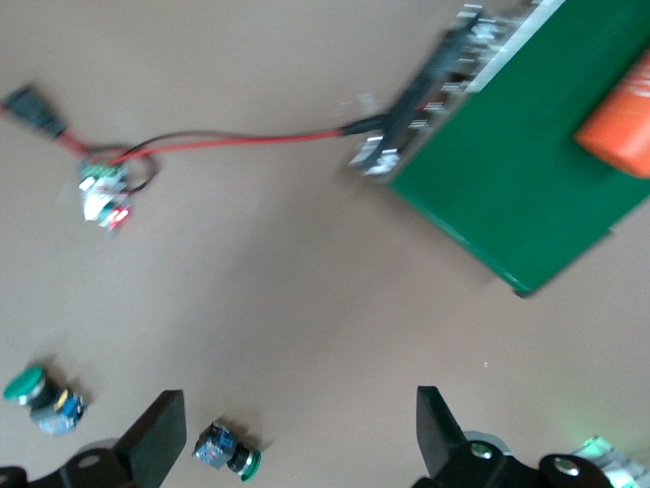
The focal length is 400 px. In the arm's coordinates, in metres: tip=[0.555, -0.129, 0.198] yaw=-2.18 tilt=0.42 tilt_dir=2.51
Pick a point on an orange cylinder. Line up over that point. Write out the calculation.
Orange cylinder: at (614, 134)
Going straight down, the gripper lands at: (317, 204)
Error right in the picture: about 0.181 m
Error up in the picture: about 0.078 m
Picture right, in the arm's axes = (cos(yaw), sin(yaw)) = (cos(-2.18), sin(-2.18)) = (-0.572, -0.820)
Picture up, in the arm's axes = (-sin(yaw), cos(yaw)) = (0.820, -0.572)
Move = error right * picture right + error up * picture up = 0.181 * (-0.572, -0.820) + 0.078 * (0.820, -0.572) = (-0.040, -0.193) m
New position = tip + move = (0.555, -0.129) + (-0.040, -0.193) = (0.515, -0.322) m
Length of the move = sqrt((-0.040)^2 + (-0.193)^2) = 0.197 m
Already lined up (within 0.02 m)? 0.197 >= 0.02, so no
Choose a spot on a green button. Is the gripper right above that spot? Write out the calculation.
Green button: at (25, 381)
Going straight down, the gripper lands at: (317, 204)
Error right in the picture: about -0.317 m
Error up in the picture: about -0.187 m
Picture right, in the arm's axes = (cos(yaw), sin(yaw)) = (cos(-2.18), sin(-2.18)) = (-0.572, -0.820)
Picture up, in the arm's axes = (-sin(yaw), cos(yaw)) = (0.820, -0.572)
Move = error right * picture right + error up * picture up = -0.317 * (-0.572, -0.820) + (-0.187) * (0.820, -0.572) = (0.028, 0.367) m
New position = tip + move = (0.555, -0.129) + (0.028, 0.367) = (0.583, 0.238) m
Length of the move = sqrt(0.028^2 + 0.367^2) = 0.368 m
Lined up (within 0.02 m)? 0.368 >= 0.02, so no
